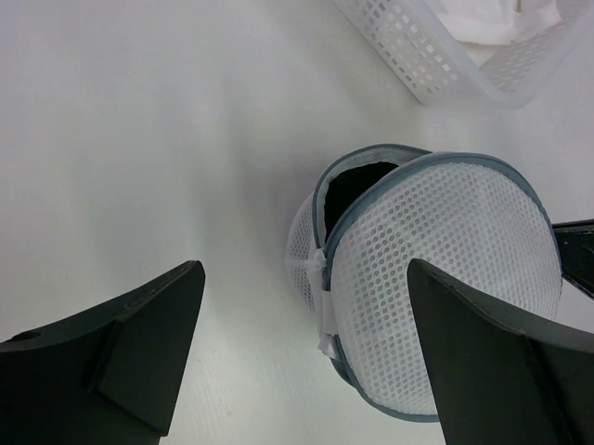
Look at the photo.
What's the distance from my viewpoint to pixel x=539, y=116?
A) 238 mm
B) 436 mm
B
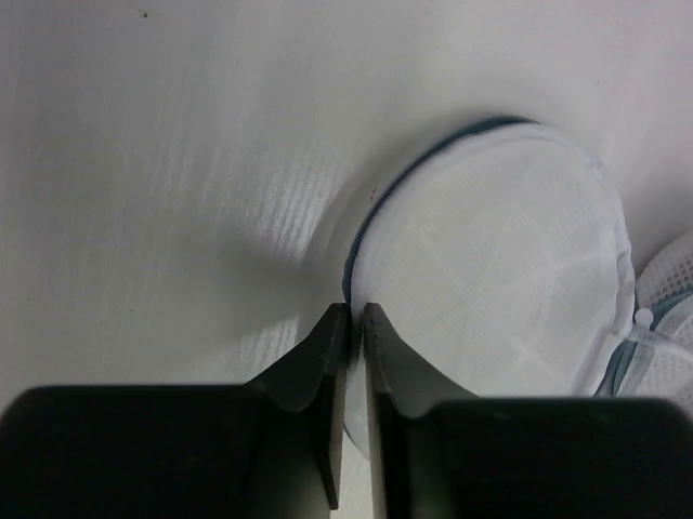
What's the distance from my viewpoint to pixel x=29, y=142?
A) 67 mm
B) 102 mm
B
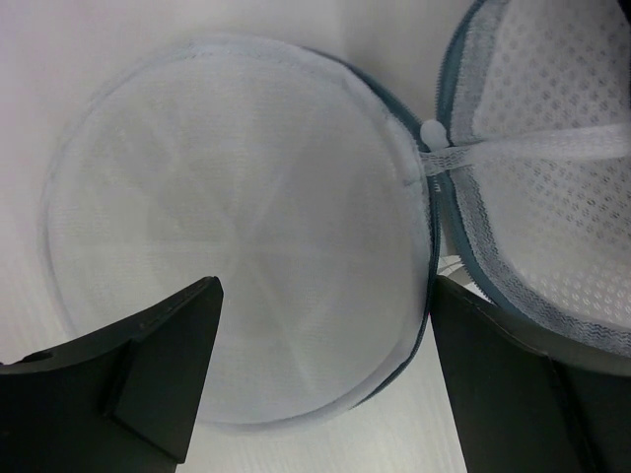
What's the distance from my viewpoint to pixel x=348, y=187?
A) 70 mm
B) 144 mm
C) 298 mm
B
